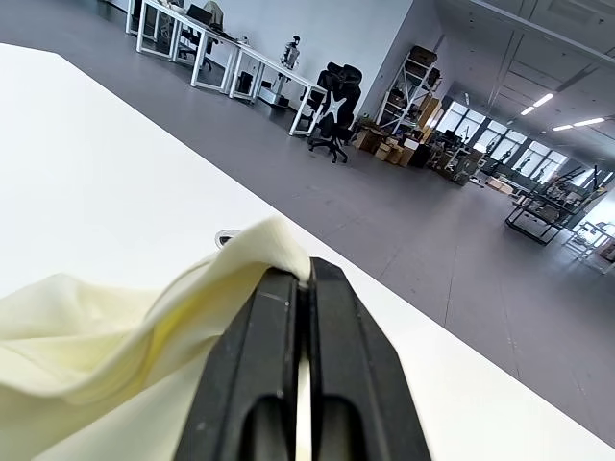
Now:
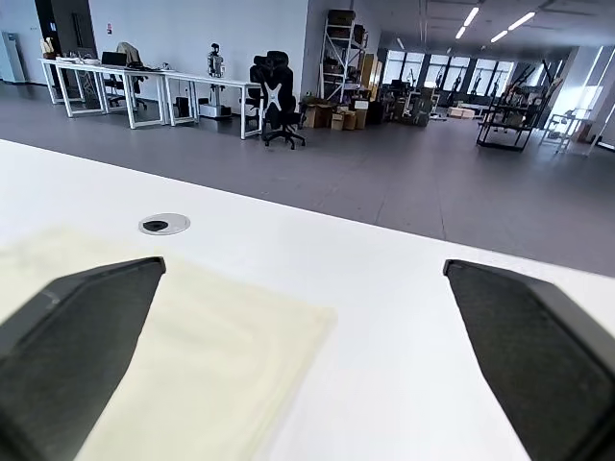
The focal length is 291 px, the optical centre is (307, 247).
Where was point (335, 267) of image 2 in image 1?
hidden
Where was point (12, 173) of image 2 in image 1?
[95, 126]
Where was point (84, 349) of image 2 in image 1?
on the gripper
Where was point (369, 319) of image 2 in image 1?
hidden
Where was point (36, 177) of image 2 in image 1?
[118, 139]
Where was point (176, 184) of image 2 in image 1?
[244, 194]
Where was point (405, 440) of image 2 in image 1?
out of view
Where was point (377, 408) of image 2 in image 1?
out of view
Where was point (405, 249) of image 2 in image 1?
[442, 348]
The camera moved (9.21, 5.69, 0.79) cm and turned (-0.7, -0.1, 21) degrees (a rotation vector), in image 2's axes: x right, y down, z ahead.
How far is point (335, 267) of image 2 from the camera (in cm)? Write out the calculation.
Match in image 1: hidden, so can't triangulate
Depth by eye ≈ 35.1 cm
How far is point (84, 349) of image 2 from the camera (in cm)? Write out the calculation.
Match in image 1: it moves with the camera, so can't triangulate
Depth by eye ≈ 6.2 cm
